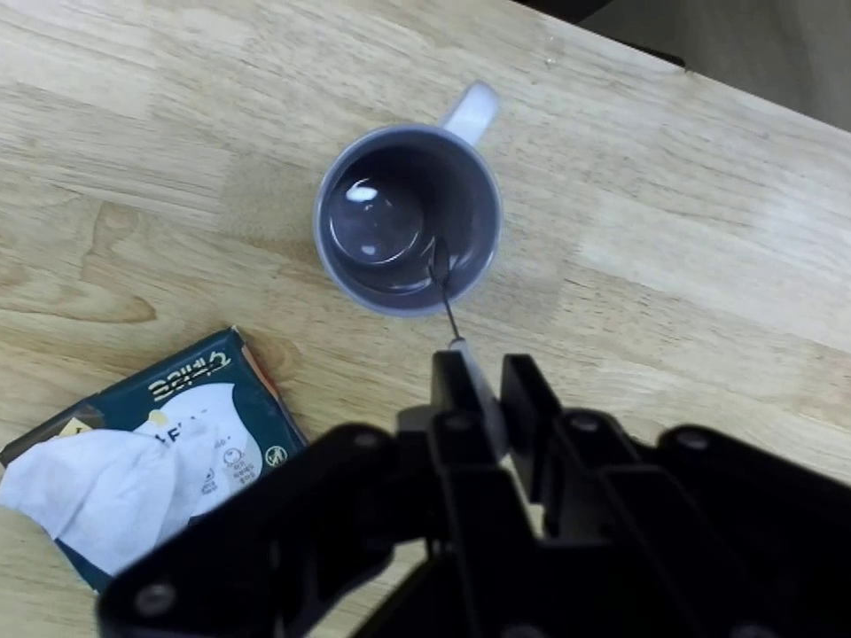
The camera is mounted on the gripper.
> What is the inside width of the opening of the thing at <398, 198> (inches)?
3.0
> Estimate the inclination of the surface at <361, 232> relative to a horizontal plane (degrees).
1
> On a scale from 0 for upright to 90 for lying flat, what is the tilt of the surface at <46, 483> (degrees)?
87
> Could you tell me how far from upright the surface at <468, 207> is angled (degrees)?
5
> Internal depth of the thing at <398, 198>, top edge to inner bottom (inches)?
4.8
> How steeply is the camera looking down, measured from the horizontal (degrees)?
75
